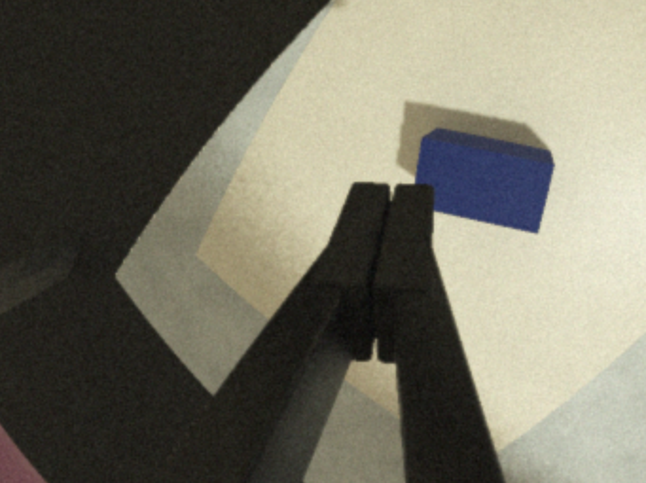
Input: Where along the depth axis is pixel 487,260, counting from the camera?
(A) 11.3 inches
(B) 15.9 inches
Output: A
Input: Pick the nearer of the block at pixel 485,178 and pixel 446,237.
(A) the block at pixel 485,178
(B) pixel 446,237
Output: A
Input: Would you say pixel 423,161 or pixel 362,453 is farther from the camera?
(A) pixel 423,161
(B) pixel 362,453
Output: B
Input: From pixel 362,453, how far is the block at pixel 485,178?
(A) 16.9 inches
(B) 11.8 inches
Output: B
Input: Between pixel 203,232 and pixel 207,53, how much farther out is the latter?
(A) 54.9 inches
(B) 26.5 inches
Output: B
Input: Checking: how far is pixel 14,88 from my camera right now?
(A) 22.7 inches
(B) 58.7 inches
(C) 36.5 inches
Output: B
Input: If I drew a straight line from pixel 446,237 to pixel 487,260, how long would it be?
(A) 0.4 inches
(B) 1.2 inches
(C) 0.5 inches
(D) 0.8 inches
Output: B
